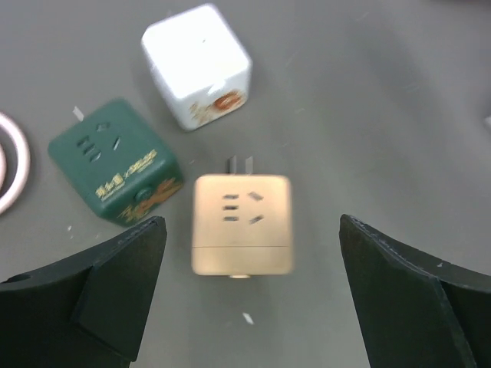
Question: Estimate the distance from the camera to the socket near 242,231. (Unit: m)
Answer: It's 0.170 metres away.

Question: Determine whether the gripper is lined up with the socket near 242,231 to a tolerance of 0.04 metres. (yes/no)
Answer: Yes

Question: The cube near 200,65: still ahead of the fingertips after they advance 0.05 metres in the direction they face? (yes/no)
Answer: Yes

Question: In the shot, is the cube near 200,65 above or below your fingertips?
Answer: In the shot, the cube near 200,65 is above the fingertips.

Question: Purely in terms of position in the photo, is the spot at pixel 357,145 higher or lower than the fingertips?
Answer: In the photo, the spot at pixel 357,145 appears higher than the fingertips.

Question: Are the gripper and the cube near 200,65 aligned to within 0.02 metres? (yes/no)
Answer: No

